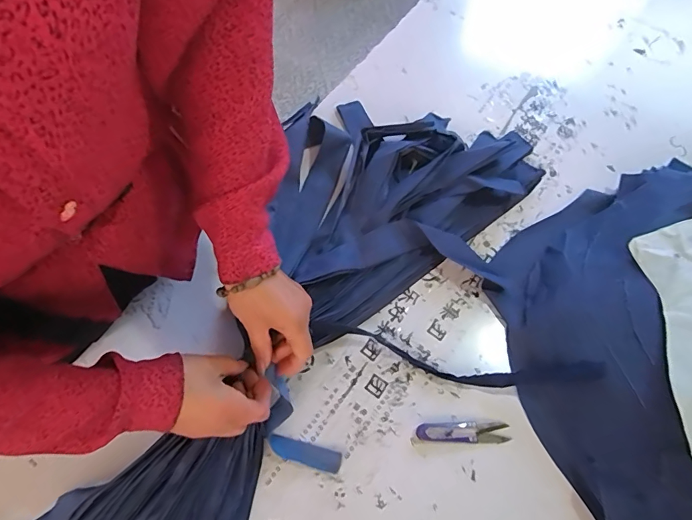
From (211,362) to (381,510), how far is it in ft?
0.787

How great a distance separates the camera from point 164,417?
0.366 m

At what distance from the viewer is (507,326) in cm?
55.1

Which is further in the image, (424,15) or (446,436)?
(424,15)

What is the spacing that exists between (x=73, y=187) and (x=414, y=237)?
16.20 inches

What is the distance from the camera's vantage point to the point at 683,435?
403 millimetres

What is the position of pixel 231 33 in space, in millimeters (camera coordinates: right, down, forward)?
(-81, -160, 311)

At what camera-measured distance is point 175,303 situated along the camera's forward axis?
1.813ft

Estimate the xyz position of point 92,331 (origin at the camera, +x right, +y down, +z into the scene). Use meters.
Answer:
(-0.271, 0.076, 0.469)

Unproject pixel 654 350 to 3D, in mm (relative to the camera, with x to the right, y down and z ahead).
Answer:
(323, 94, 461)

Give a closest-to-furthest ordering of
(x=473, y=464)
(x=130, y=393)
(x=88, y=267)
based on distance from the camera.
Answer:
(x=130, y=393)
(x=88, y=267)
(x=473, y=464)

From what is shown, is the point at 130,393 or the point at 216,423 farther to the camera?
the point at 216,423

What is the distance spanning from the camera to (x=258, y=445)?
0.468 metres

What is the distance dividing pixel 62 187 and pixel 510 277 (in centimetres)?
50.3

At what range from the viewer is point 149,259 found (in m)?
0.438

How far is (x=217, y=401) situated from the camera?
0.391 metres

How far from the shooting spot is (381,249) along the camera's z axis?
56.7 cm

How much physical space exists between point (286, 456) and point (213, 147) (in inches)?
12.85

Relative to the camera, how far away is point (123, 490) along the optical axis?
0.431 m

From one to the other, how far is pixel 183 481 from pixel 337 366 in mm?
199

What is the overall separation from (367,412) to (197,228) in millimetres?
286

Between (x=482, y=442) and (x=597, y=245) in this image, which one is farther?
(x=597, y=245)

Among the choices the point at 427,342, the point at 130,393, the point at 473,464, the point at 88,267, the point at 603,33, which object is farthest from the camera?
the point at 603,33
